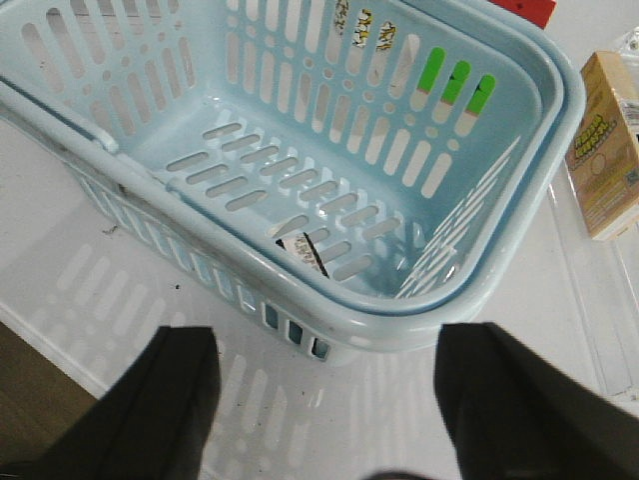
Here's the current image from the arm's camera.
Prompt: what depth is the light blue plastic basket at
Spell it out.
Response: forty-five centimetres

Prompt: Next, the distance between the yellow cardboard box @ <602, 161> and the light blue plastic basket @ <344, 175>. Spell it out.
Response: twenty-three centimetres

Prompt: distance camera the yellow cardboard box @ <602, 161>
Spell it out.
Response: forty-four centimetres

